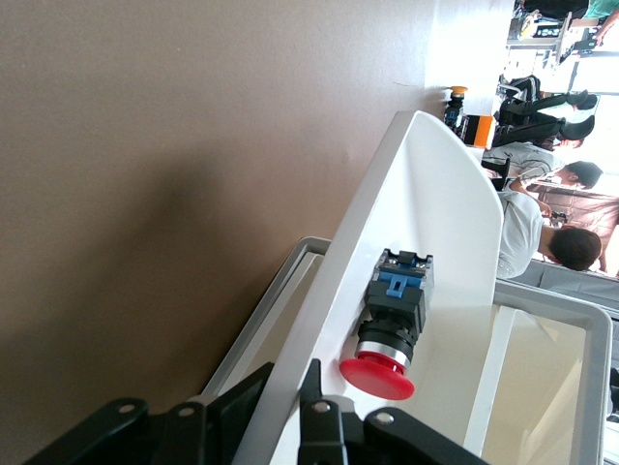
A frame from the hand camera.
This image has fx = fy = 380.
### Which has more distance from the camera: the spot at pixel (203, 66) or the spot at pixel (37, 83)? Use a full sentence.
Out of the spot at pixel (37, 83) and the spot at pixel (203, 66), the one further from the camera is the spot at pixel (203, 66).

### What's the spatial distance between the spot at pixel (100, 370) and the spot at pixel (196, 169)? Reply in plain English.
Straight-line distance, the spot at pixel (100, 370) to the spot at pixel (196, 169): 15.1 cm.

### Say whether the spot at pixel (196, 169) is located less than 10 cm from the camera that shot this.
no

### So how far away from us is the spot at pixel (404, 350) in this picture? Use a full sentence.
The spot at pixel (404, 350) is at a depth of 19.1 cm.

